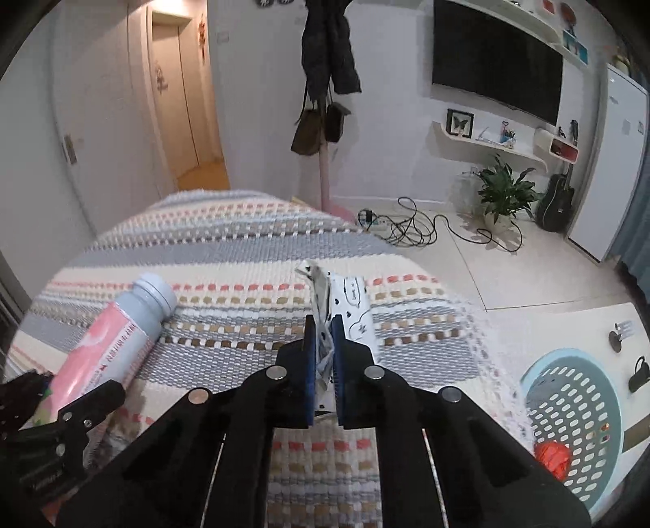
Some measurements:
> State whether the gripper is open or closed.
Partly closed, around a packet
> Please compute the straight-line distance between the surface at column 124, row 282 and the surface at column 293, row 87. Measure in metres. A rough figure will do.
1.48 m
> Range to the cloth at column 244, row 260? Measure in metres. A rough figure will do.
0.23 m
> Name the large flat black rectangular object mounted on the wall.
A television
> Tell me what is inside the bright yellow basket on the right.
The basket is light blue-green, not yellow, and it has a red object in it.
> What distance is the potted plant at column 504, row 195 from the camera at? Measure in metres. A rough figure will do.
1.21 m
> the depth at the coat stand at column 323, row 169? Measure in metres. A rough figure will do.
1.36 m
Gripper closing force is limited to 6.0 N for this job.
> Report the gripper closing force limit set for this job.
The gripper closing force limit is 6.0 N.
